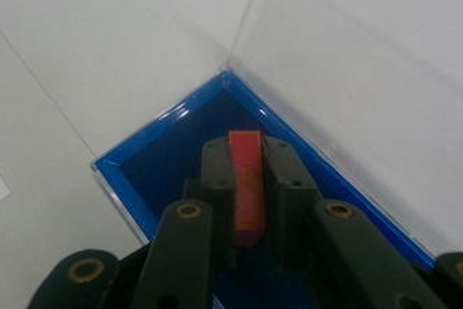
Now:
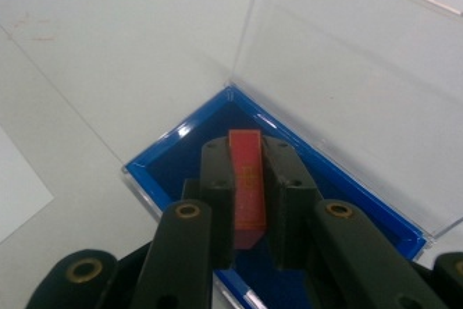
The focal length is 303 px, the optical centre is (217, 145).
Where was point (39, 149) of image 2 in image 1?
out of view
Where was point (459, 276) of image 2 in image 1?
on the gripper
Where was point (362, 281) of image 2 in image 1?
on the gripper
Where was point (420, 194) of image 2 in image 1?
[437, 214]
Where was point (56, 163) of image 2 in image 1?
[15, 150]
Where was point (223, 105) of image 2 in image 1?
[216, 93]
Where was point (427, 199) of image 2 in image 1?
[444, 221]
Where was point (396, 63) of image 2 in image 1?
[420, 54]
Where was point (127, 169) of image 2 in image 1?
[96, 166]
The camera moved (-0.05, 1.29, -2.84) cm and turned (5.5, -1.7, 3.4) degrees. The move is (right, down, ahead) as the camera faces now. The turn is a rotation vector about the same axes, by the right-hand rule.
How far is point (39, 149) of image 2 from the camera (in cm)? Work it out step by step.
In image 1: out of view, so can't triangulate
Depth by eye ≈ 20.0 cm
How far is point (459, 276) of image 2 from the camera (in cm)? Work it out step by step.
In image 1: it moves with the camera, so can't triangulate
Depth by eye ≈ 5.4 cm
